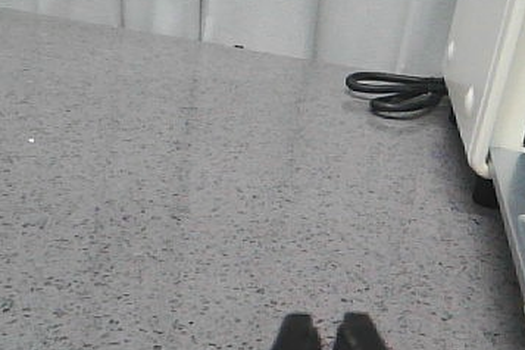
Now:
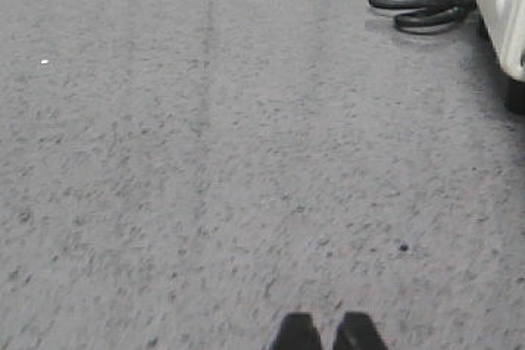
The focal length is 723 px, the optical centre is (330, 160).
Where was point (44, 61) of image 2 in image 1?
[31, 139]
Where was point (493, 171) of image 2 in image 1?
[458, 267]
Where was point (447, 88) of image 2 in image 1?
[418, 178]
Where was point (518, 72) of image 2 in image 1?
[483, 170]
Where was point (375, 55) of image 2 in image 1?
[351, 140]
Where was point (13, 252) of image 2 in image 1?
out of view
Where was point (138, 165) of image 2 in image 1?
[119, 253]
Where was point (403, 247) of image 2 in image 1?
hidden
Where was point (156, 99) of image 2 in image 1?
[139, 182]
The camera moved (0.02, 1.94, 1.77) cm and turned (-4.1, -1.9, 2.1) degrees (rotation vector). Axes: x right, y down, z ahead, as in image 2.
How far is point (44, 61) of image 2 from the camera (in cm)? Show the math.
Same point in image 1: (31, 139)
Lens distortion: small
Without the rotation = (31, 139) rotated by (4.1, 1.9, -2.1) degrees = (56, 98)
Disparity in y = 98 - 61 = 37 px
Pixels from centre = 98 - 160 = -62 px
Depth = (focal length * move down - pixels from centre * move ahead) / disparity = (723 * 1.94 - (-62) * 1.77) / 37 = (1402.62 - (-109.74)) / 37 = 1512.36 / 37 = 40.9 cm
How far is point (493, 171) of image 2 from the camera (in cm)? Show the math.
Same point in image 1: (458, 267)
Lens distortion: small
Without the rotation = (458, 267) rotated by (4.1, 1.9, -2.1) degrees = (485, 210)
Disparity in y = 210 - 171 = 39 px
Pixels from centre = 210 - 160 = 50 px
Depth = (focal length * move down - pixels from centre * move ahead) / disparity = (723 * 1.94 - 50 * 1.77) / 39 = (1402.62 - 88.5) / 39 = 1314.12 / 39 = 33.7 cm
